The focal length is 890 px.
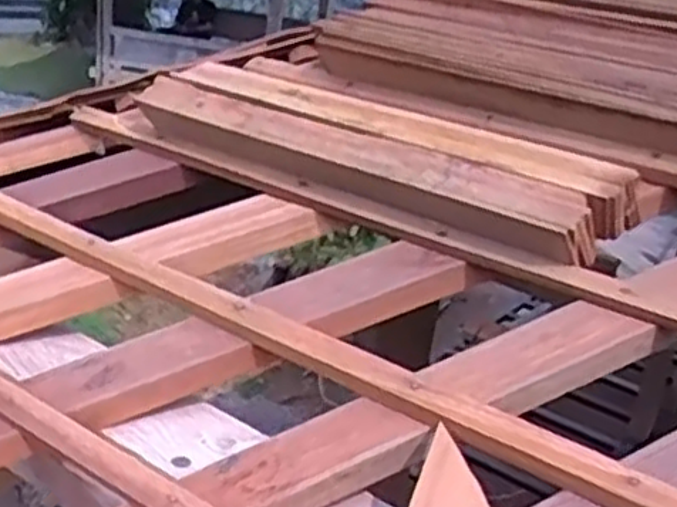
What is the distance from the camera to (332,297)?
0.983 meters

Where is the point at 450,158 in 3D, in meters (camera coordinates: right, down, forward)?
(0.121, -0.104, 0.964)

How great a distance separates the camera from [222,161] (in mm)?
1146

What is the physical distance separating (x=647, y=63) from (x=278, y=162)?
0.454 m

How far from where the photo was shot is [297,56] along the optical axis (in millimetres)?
1323

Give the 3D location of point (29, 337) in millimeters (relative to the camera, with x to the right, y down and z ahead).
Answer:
(-381, 103, 1085)

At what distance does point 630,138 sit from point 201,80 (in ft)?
1.828

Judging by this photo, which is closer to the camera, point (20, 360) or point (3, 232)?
point (20, 360)

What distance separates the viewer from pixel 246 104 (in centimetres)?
111.2

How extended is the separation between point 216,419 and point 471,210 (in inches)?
13.85

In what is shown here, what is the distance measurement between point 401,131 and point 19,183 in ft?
2.224

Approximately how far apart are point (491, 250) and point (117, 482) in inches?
17.15

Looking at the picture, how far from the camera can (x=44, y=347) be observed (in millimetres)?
1063

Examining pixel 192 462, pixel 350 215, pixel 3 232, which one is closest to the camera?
pixel 192 462

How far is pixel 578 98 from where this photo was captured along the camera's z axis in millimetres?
1034

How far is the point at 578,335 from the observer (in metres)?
0.858

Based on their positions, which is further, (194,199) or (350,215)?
(194,199)

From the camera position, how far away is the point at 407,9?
4.093ft

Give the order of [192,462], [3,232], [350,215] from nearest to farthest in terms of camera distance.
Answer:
[192,462] < [350,215] < [3,232]

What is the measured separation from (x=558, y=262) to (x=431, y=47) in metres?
0.385

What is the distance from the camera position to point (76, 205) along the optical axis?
134.1 cm

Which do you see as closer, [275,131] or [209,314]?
[209,314]

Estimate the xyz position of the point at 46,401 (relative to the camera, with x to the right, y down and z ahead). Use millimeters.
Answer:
(-294, 149, 884)
